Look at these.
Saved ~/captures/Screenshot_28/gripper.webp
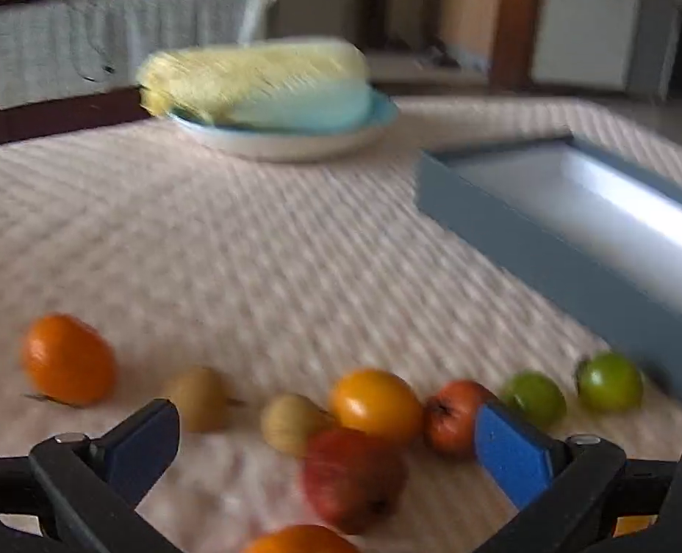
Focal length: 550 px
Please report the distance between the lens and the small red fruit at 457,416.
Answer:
The depth at the small red fruit at 457,416 is 0.191 m.
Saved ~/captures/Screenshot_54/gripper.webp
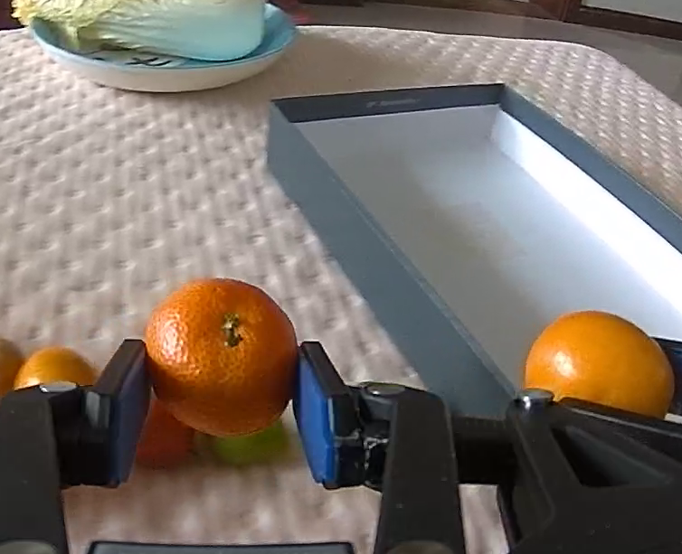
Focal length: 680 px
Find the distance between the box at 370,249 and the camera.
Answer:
Measured from the camera, the box at 370,249 is 0.288 m away.
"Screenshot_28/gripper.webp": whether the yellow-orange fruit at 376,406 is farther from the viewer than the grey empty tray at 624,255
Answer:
no
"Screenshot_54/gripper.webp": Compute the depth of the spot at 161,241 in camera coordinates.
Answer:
From where the picture was taken, the spot at 161,241 is about 0.319 m away.
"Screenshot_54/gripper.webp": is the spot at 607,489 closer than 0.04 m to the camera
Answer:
no
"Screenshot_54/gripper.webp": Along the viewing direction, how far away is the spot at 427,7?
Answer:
From the lens, the spot at 427,7 is about 2.491 m away.
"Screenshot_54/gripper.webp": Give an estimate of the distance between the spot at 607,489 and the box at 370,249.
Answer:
Going straight from the spot at 607,489 to the box at 370,249 covers 0.218 m.
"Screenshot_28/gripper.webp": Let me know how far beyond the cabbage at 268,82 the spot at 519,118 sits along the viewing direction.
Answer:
The difference in camera distance, the spot at 519,118 minus the cabbage at 268,82, is 0.168 m.
